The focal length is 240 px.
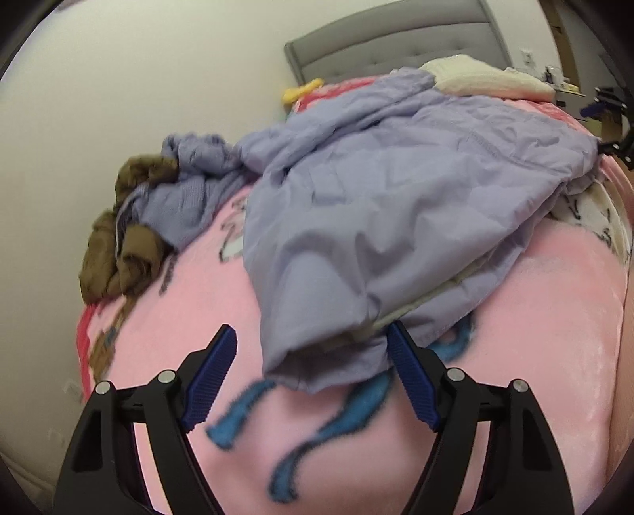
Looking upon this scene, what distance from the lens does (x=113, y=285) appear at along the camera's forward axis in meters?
0.433

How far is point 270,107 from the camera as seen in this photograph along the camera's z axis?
137.4 cm

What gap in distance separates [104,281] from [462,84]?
105.7 centimetres

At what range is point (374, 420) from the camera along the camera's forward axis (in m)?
0.105

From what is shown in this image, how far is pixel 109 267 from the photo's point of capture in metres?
0.449

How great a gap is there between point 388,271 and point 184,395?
0.336ft

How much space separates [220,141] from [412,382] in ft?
2.318

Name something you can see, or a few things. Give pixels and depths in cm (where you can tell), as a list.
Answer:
- pink blanket [546, 300]
- white wall [138, 79]
- large lilac padded jacket [396, 206]: 12.3 cm
- sleeve cuff [317, 364]: 11.9 cm

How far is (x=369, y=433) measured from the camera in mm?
101

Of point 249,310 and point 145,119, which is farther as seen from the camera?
point 145,119

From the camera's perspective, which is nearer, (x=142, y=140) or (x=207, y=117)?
(x=142, y=140)

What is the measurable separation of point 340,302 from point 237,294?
0.152 meters

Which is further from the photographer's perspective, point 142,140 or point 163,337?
point 142,140

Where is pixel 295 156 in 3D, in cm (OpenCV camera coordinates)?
(-2.9, -18.0, 37.1)

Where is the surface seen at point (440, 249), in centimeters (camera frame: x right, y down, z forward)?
(6.3, -0.9, 11.0)

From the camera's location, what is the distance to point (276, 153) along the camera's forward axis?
39.9 centimetres

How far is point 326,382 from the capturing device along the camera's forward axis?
113mm

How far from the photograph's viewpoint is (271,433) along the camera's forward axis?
11.9 centimetres
